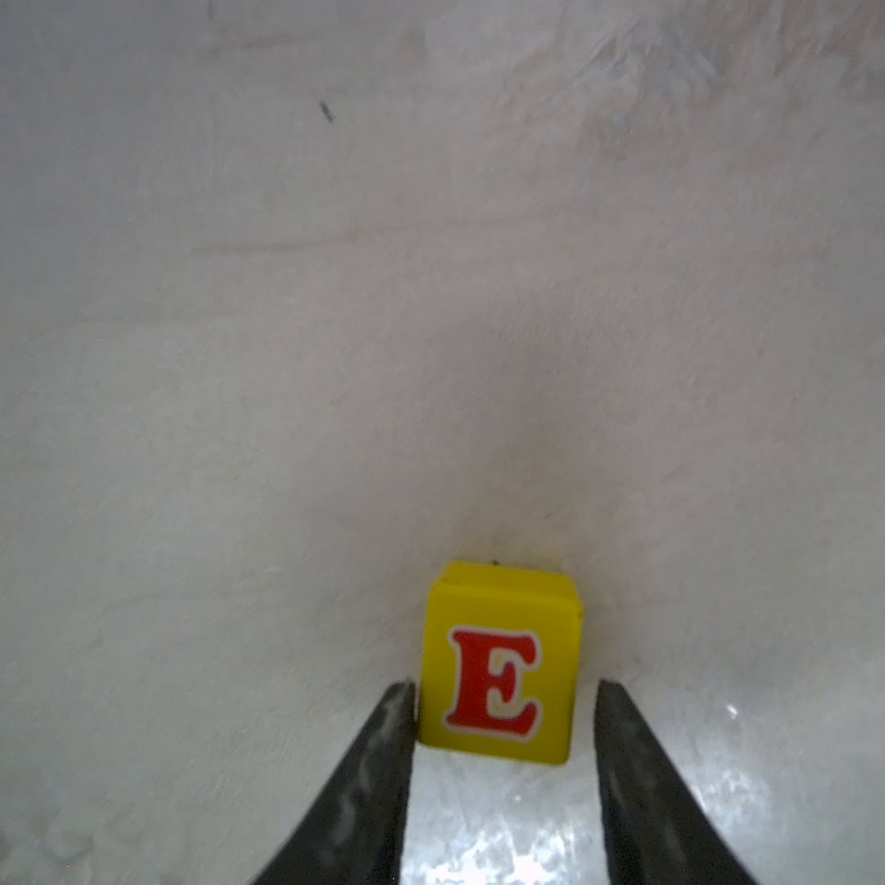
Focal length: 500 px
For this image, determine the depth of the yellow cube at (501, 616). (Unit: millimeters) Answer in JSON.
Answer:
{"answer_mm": 92}
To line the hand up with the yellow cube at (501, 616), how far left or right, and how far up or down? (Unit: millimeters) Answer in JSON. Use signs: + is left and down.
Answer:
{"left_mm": 0, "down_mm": -18}
